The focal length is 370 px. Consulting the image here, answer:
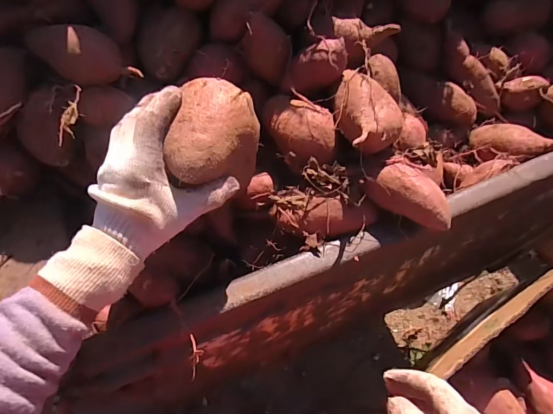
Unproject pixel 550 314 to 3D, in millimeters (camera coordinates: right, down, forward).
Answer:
(416, 162, 558)

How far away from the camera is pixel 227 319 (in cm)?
39.0

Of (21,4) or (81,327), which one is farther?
(21,4)

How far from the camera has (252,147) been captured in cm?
37.6

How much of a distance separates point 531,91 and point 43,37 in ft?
2.16

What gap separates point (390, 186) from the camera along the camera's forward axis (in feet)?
1.29

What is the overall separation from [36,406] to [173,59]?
36.2 cm

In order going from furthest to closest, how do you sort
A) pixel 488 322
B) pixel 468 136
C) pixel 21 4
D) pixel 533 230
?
pixel 533 230 > pixel 468 136 > pixel 488 322 > pixel 21 4

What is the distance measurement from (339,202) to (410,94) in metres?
0.29

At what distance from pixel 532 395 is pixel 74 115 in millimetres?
694

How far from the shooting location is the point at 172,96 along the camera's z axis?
322 millimetres

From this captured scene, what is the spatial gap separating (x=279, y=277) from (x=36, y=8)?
1.279 feet

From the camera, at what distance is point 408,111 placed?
20.56 inches

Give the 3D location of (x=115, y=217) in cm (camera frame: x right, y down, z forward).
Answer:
(-13.3, 0.9, 30.5)

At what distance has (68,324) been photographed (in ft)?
0.91

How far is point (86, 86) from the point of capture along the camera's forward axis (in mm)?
396

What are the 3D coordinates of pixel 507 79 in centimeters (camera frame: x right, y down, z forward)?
(37.0, -20.4, 58.8)

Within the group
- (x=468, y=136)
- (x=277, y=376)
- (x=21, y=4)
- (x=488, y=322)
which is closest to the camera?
(x=21, y=4)

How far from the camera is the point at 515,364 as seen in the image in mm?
570

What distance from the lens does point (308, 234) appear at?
417mm

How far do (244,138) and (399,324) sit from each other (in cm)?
112.2

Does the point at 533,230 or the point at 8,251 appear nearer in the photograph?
the point at 8,251
